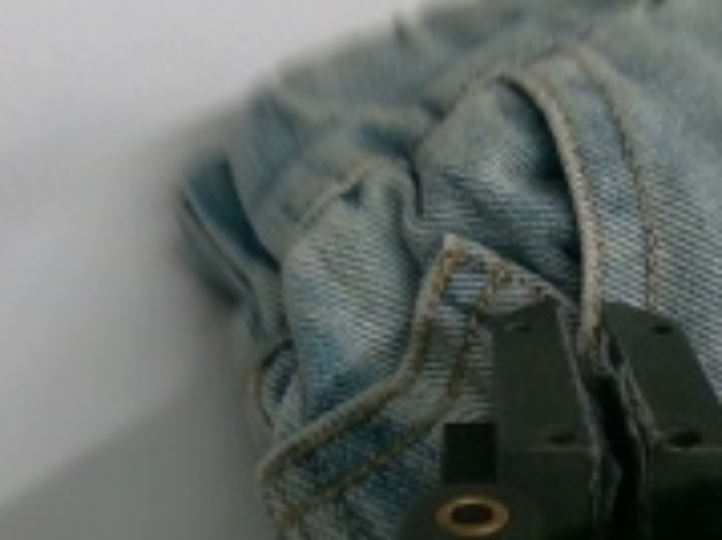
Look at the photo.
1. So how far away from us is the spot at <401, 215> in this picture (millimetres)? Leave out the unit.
139
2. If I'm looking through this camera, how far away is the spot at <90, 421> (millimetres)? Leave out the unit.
143
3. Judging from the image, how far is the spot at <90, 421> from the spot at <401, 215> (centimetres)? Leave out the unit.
5.8
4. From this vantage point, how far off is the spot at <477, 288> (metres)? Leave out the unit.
0.123
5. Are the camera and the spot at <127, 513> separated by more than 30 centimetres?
no
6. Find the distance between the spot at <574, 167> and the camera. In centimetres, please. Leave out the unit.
13.7
